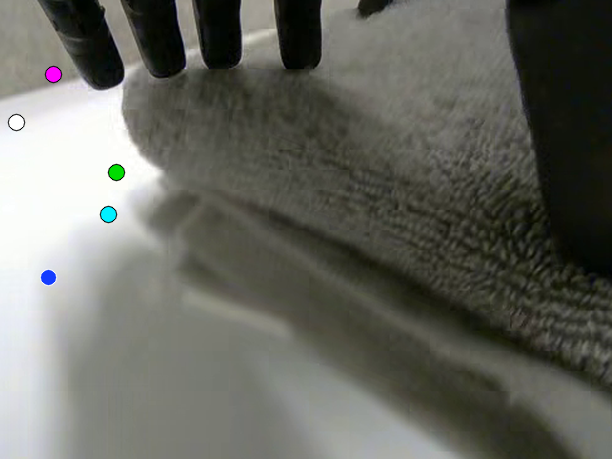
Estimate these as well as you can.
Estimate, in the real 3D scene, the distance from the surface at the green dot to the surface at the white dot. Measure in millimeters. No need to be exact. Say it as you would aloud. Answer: one hundred ninety-eight millimetres
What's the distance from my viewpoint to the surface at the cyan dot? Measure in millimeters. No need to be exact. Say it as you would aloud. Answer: three hundred twenty-two millimetres
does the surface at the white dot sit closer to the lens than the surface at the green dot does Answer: nope
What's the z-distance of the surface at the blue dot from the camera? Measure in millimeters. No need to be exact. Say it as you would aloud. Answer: two hundred seventy-six millimetres
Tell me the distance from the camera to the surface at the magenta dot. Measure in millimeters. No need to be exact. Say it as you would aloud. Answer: five hundred ninety-three millimetres
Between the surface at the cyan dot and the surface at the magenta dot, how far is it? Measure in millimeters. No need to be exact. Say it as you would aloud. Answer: three hundred seventy millimetres
